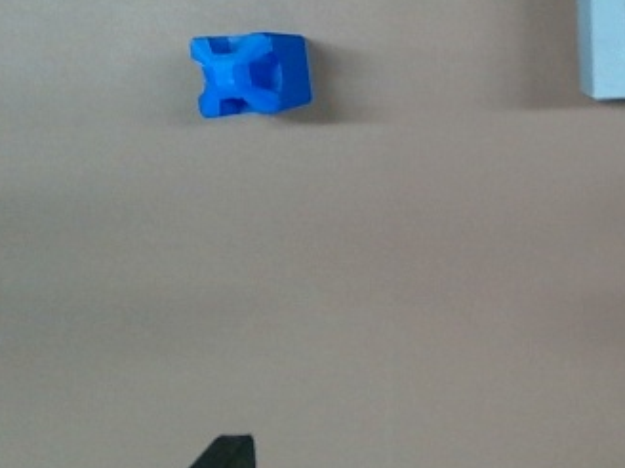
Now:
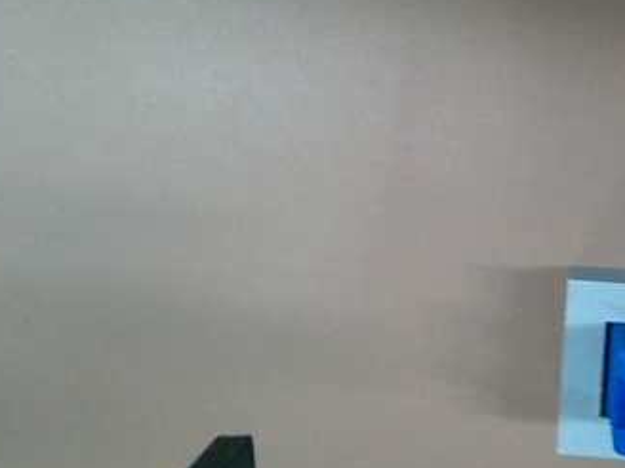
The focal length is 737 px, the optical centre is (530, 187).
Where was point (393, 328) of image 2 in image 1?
[420, 45]
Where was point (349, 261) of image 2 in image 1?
out of view
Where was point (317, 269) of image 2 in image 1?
[336, 1]
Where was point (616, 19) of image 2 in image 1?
out of view
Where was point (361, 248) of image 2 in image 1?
out of view
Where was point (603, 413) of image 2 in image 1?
out of view
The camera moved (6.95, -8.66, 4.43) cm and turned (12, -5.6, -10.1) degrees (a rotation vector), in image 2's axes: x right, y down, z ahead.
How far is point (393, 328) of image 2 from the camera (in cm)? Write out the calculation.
Match in image 1: (420, 45)
Lens distortion: small
With the camera's turn undone = (420, 45) rotated by (-12, 5.6, 10.1) degrees = (507, 191)
Shift in y = 191 - 328 = -137 px
Pixels from centre = 191 - 187 = 4 px
Depth = (focal length · move down - pixels from centre · move ahead) / shift = (737 · (-8.66) - 4 · 4.43) / (-137) = (-6382.42 - 17.72) / (-137) = -6400.14 / (-137) = 46.7 cm
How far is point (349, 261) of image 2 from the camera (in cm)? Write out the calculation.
Match in image 1: out of view, so can't triangulate
Depth by eye ≈ 46.1 cm
